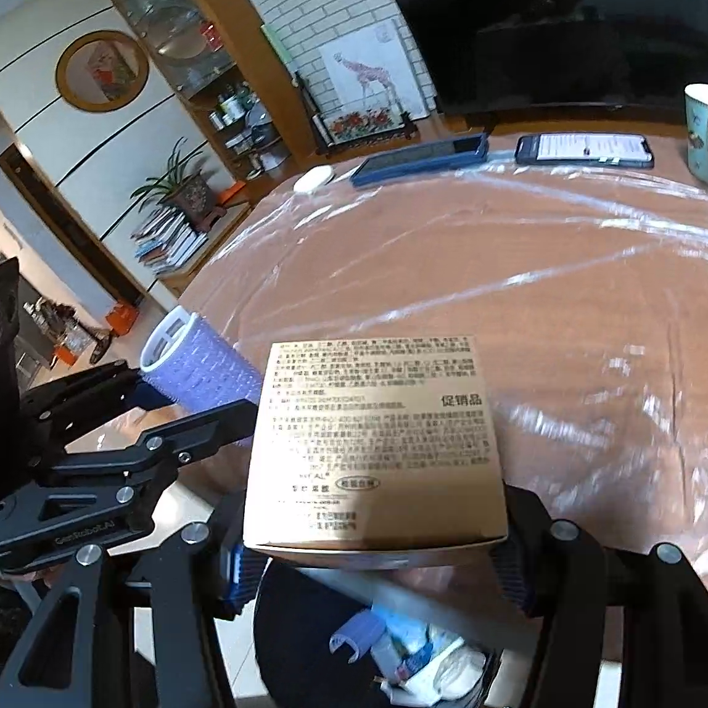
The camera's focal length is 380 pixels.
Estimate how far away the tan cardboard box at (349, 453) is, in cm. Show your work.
Physical size ≈ 5.6 cm
Endpoints: (251, 456), (498, 450)
Size in the image = √((498 − 251)² + (456 − 450)²) = 247 px
Depth = focal length × physical size / size in the image = 380 × 5.6 / 247 = 8.6 cm
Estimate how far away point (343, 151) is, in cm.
147.1
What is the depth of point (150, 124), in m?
1.38
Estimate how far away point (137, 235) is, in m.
1.41
